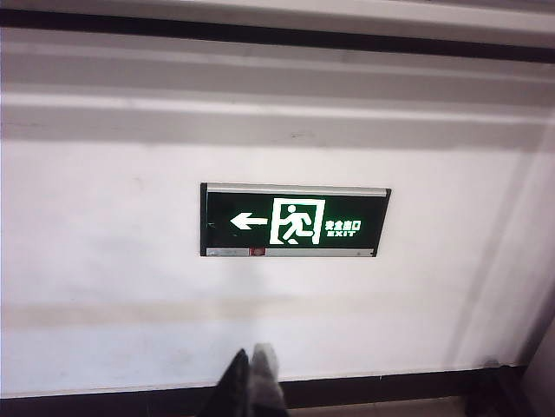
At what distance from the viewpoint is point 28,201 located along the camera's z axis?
407 millimetres

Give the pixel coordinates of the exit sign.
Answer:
(295,221)

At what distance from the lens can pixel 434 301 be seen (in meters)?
0.592

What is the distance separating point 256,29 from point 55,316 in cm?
40.9

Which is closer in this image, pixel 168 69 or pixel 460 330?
pixel 168 69

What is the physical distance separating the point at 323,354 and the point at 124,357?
28.6 cm

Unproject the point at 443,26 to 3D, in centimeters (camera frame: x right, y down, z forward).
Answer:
(15.5, -17.4, 38.2)

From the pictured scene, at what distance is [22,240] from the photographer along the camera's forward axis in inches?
16.61

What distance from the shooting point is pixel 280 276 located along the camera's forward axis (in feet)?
1.728

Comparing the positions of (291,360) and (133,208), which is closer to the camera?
(133,208)

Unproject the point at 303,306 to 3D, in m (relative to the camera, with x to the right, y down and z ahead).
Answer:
(0.030, 0.139, 0.555)

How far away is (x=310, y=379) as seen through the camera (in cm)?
62.9

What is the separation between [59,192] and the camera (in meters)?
0.411

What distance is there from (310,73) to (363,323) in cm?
37.3

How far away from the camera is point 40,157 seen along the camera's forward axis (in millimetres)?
395

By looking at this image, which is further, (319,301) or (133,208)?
(319,301)

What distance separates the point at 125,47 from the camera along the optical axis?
1.195 ft

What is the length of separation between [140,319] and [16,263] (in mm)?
158
